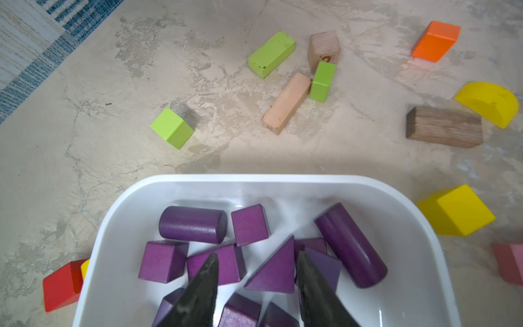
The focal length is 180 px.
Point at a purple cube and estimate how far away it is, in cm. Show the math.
Location: (162, 268)
Opposite edges: (143, 257), (185, 264)
Apparent span = √((185 - 143)² + (264 - 257)²) = 43 px
True span ≈ 3.9 cm
Distance = focal length × true span / apparent span = 180 × 3.9 / 43 = 16.3 cm
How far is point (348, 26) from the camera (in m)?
0.262
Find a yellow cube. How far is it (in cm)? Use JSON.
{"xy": [456, 214], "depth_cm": 15.2}
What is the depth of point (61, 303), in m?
0.172
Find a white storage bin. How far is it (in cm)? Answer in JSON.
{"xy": [411, 299], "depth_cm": 13.1}
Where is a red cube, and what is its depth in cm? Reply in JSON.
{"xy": [64, 282], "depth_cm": 17.7}
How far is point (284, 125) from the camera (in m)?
0.226
